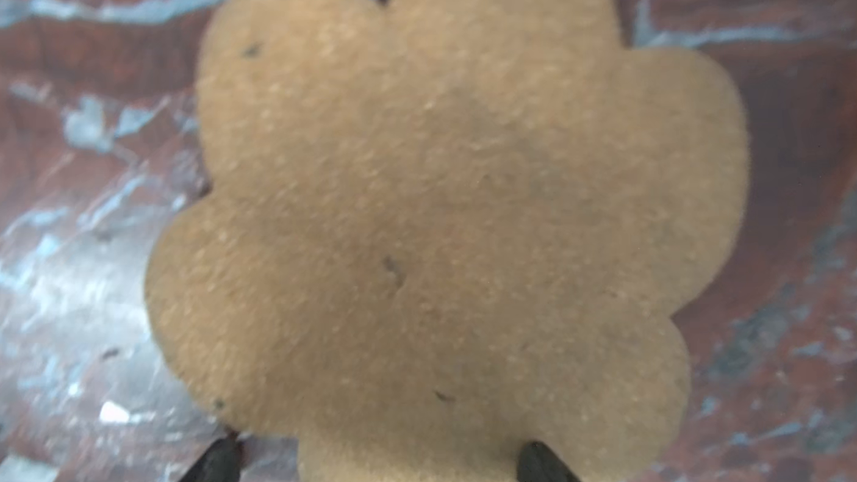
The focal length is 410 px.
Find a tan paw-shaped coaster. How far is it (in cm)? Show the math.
Pixel: (433, 262)
Edges: (156, 334), (743, 118)
Apparent span = √((743 - 156)² + (334 - 118)²) = 625 px
Actual span ≈ 12.5 cm
Depth = focal length · actual span / apparent span = 410 · 12.5 / 625 = 8.2 cm
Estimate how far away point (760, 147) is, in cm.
8.4
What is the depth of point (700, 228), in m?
0.086
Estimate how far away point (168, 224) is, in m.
0.081
